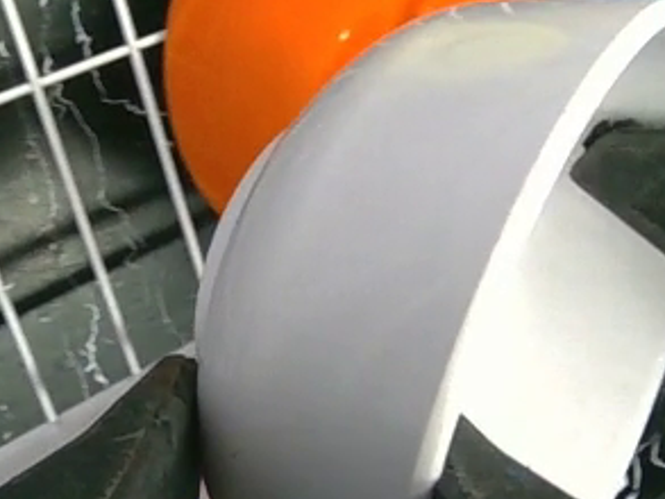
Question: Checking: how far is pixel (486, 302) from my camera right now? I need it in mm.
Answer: It's 99 mm away.

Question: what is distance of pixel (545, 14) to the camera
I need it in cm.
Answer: Approximately 12.2 cm.

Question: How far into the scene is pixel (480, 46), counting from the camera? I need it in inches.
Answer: 4.7 in.

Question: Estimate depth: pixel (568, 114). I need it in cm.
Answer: Depth: 10.5 cm.

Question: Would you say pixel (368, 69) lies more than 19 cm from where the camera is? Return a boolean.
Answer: False

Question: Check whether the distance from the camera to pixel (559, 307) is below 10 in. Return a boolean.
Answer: True

